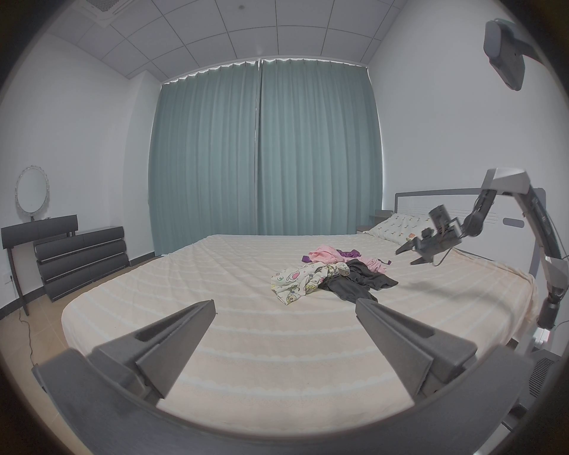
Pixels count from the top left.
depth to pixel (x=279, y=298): 46.4 centimeters
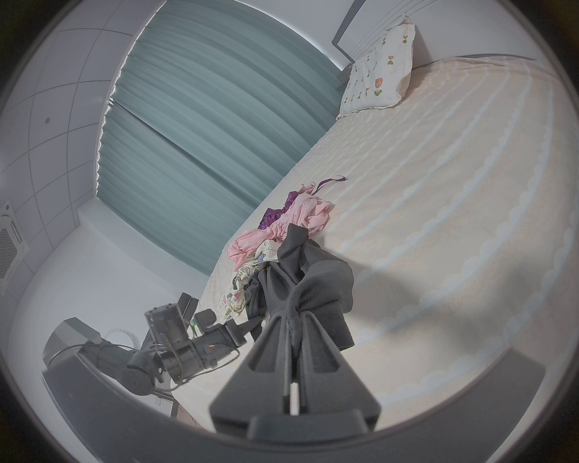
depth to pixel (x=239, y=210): 179.2 centimeters
